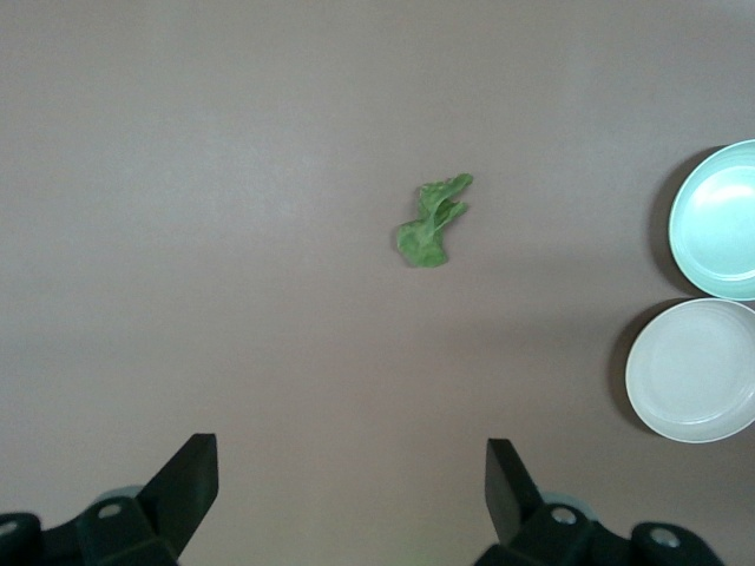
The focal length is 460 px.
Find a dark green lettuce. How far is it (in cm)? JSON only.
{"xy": [432, 225], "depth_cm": 56.6}
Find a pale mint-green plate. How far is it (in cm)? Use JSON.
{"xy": [720, 218], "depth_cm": 57.6}
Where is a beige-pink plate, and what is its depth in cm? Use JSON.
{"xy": [693, 369], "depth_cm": 61.0}
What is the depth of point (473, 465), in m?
0.647
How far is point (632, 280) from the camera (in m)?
0.601
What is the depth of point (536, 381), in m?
0.626
